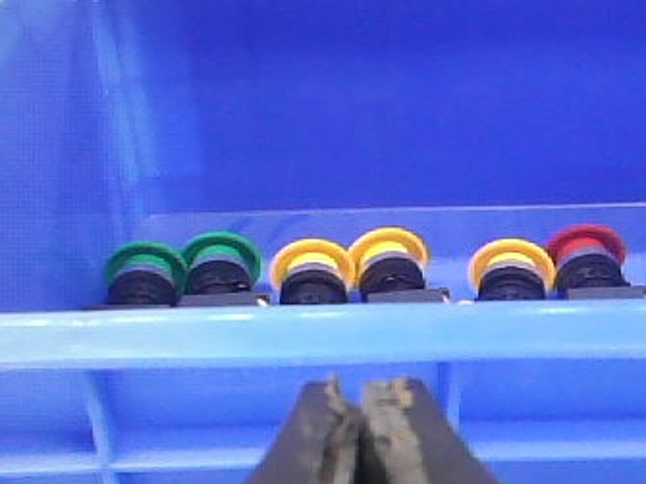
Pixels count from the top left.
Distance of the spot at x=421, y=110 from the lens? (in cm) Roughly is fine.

47 centimeters

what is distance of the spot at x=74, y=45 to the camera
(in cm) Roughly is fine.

40 centimeters

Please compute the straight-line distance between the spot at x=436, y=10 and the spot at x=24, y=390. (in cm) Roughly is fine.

32 centimeters

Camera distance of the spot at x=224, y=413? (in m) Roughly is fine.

0.18 meters

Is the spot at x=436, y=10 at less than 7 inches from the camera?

No

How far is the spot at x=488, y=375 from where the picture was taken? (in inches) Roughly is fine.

7 inches

